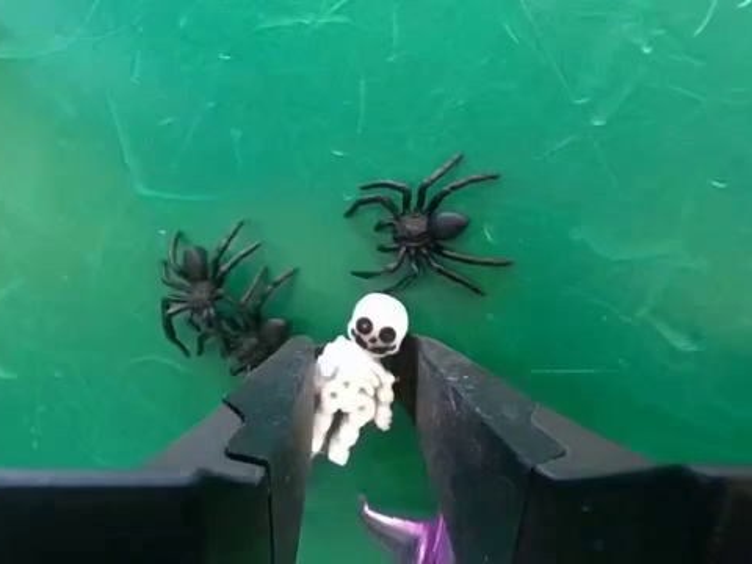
How far forward, along the gripper's axis, is the black plastic spider @ (x=196, y=298) from the tips of the jaws? In meters, please. Roughly is fine.
roughly 0.02 m
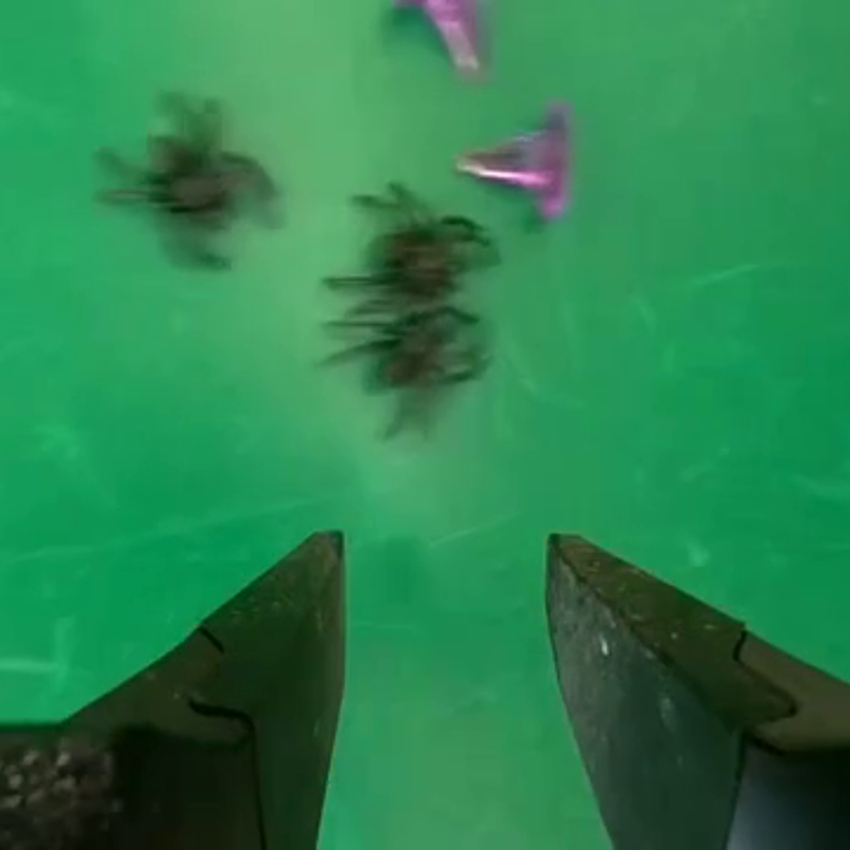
How far forward, along the gripper's axis, is the black spider @ (x=423, y=345) from the tips of the jaws? In meters, please. Roughly is fine.
roughly 0.06 m
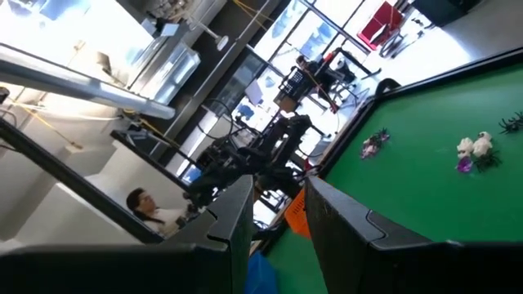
How far forward, along the gripper's axis, is the black plastic spider @ (x=485, y=162) from the tips of the jaws? In meters, please. Roughly is fine.
roughly 0.20 m
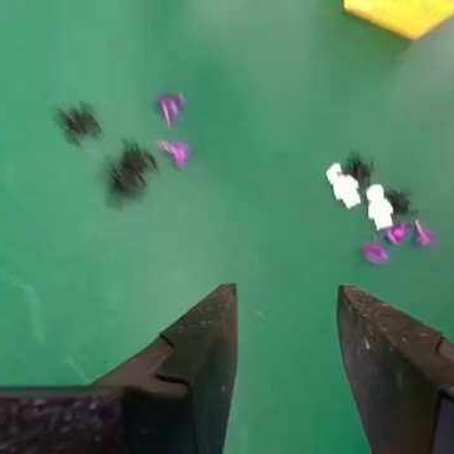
How far forward, along the gripper's axis, is the black spider @ (x=76, y=119) from the tips of the jaws? In meters, please. Roughly is fine.
roughly 0.20 m
